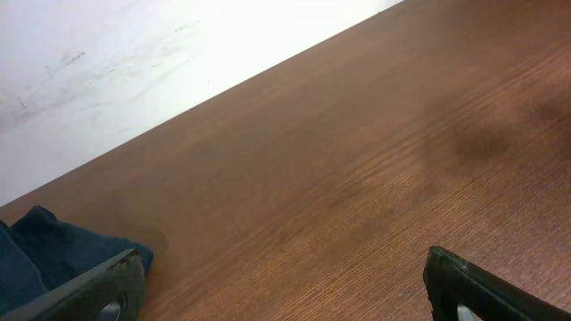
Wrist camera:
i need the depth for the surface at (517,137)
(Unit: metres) 0.305 metres
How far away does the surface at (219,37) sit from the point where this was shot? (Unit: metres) 0.570 metres
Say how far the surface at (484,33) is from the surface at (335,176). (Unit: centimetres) 40.0 centimetres
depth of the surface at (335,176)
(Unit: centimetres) 33.8 centimetres
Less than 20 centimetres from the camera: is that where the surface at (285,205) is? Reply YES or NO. NO
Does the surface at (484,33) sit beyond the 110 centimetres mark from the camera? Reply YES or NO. NO
